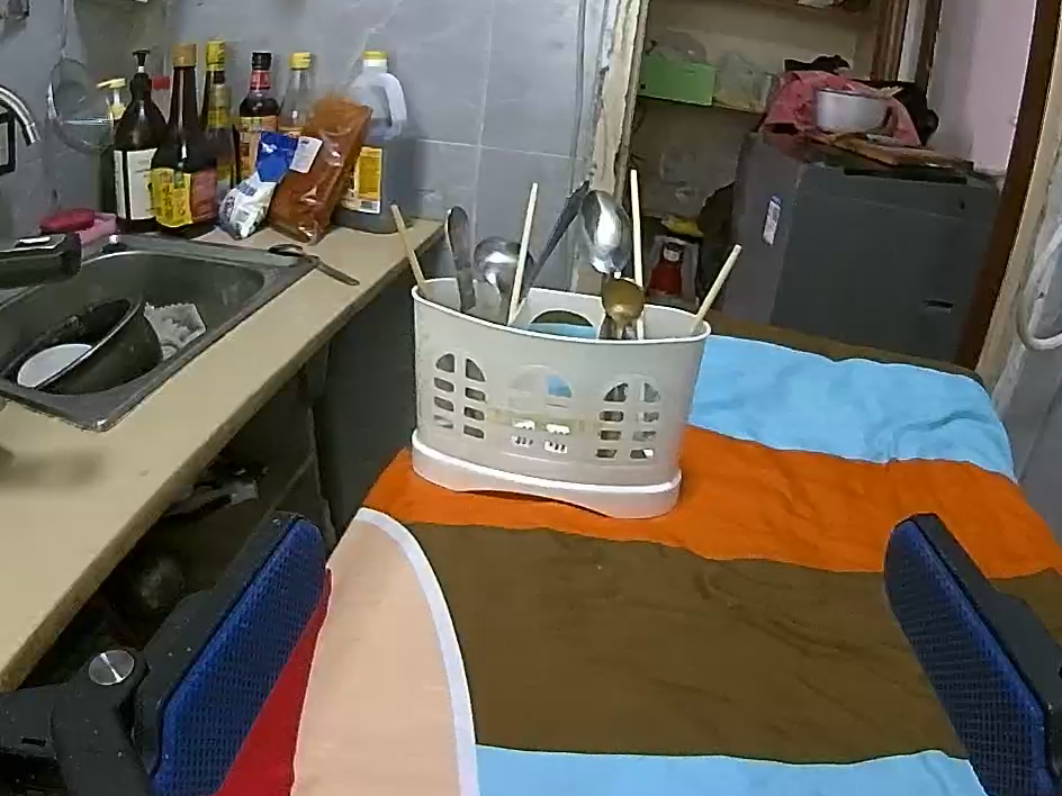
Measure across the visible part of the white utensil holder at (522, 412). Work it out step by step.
Real size ≈ 17.5 cm
Opposite edges: (416, 377), (686, 418)
Apparent size = √((686 − 416)² + (418 − 377)²) = 273 px
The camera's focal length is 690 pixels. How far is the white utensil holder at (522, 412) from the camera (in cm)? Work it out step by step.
Depth = focal length × real size / apparent size = 690 × 17.5 / 273 = 44.2 cm
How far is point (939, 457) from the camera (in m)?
0.56
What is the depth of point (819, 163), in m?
1.32
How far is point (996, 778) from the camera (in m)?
0.06
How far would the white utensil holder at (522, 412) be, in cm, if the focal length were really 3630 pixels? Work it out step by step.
Depth = focal length × real size / apparent size = 3630 × 17.5 / 273 = 232.7 cm
